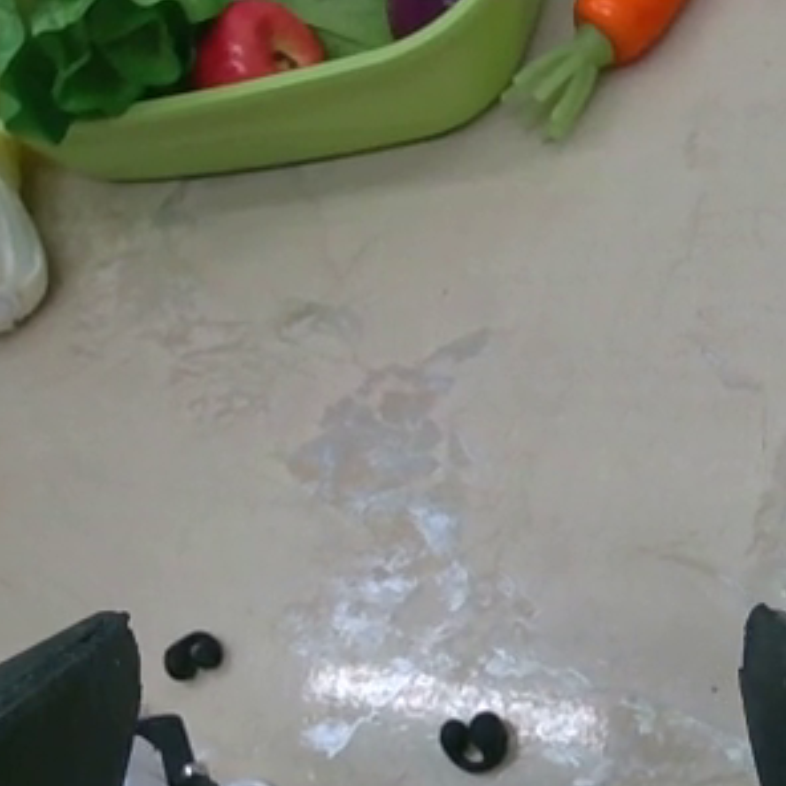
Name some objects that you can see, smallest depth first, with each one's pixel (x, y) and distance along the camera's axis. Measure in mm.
small black object: [479, 744], 404 mm
small black object: [205, 651], 474 mm

